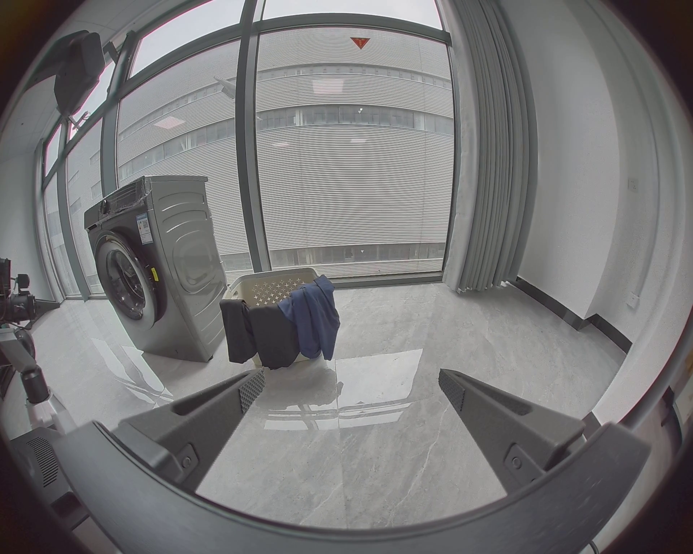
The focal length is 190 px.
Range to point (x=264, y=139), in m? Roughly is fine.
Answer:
about 1.00 m
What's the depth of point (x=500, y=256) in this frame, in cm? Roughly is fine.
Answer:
about 118 cm
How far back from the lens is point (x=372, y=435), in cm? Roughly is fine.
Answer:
about 48 cm
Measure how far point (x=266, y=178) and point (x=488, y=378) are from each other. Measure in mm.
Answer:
about 1653 mm
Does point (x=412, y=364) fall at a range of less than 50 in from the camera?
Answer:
yes
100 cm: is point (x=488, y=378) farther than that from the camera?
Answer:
no
